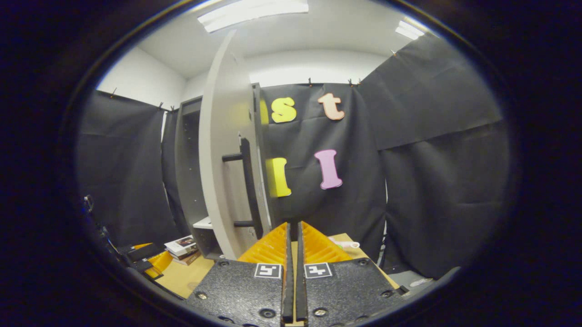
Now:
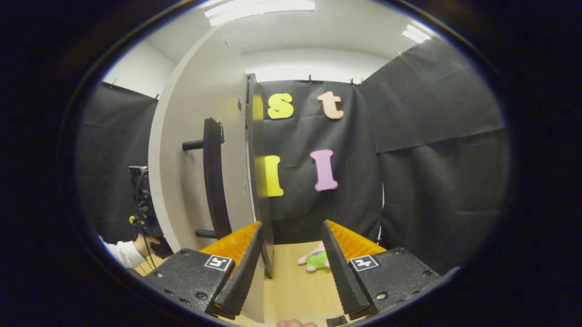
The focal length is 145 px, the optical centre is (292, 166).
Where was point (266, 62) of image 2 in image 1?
[266, 66]
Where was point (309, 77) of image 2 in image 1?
[309, 80]
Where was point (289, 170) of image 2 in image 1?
[296, 170]
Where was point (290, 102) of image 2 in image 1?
[292, 106]
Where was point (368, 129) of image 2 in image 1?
[368, 128]
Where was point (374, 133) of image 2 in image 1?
[374, 132]
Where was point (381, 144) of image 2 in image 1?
[382, 142]
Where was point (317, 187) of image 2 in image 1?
[323, 185]
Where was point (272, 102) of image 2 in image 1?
[275, 107]
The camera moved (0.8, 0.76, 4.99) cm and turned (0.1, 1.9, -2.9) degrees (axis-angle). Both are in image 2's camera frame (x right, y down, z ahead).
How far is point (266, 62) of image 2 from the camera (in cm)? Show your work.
Match in image 1: (266, 66)
Lens distortion: too large to triangulate
Depth by eye ≈ 91.1 cm
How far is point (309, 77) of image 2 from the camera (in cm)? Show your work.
Match in image 1: (309, 80)
Lens distortion: too large to triangulate
Depth by eye ≈ 88.8 cm
